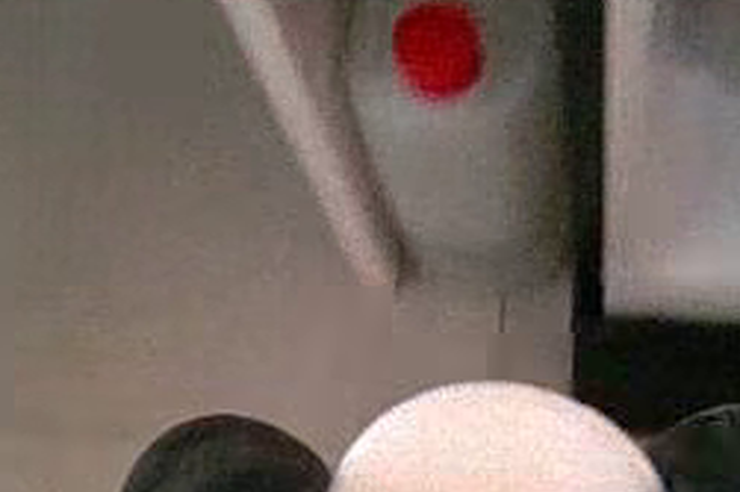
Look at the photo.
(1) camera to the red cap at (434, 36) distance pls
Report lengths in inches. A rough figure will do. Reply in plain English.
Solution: The red cap at (434, 36) appears at a camera distance of 20 in.
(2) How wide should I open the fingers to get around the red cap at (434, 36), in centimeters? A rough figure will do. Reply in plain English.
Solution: To fit around the red cap at (434, 36), the fingers should spread 4 cm.
